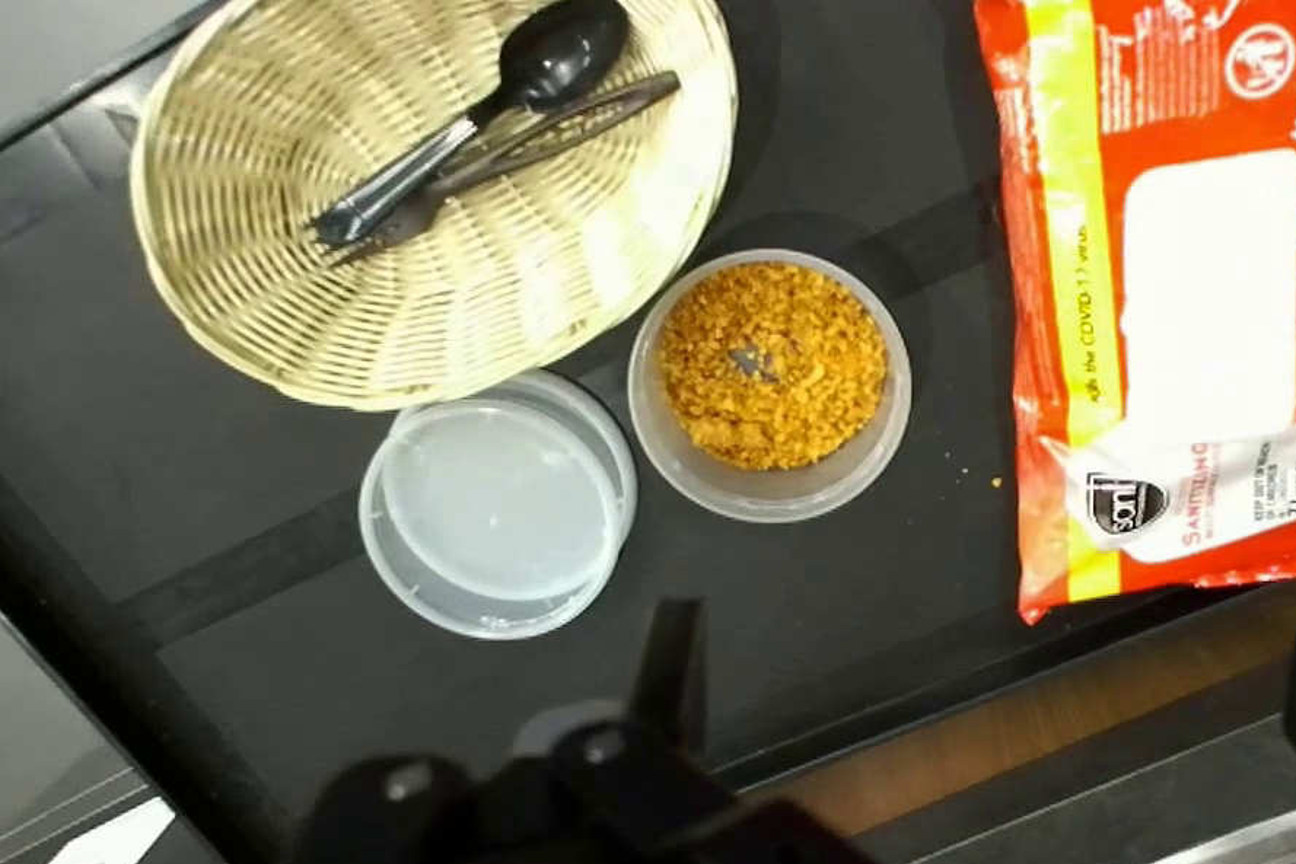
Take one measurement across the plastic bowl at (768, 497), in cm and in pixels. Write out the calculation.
Real size ≈ 11.8 cm
Opposite edges: (629, 386), (910, 386)
Size in the image = 910 − 629 = 281 px
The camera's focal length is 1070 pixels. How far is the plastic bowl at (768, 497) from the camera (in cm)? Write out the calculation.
Depth = focal length × real size / size in the image = 1070 × 11.8 / 281 = 44.9 cm
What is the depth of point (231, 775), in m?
0.577
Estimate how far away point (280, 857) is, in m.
0.601
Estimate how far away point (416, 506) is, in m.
0.503
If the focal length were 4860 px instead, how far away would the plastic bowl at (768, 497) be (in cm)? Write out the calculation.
Depth = focal length × real size / size in the image = 4860 × 11.8 / 281 = 204.1 cm
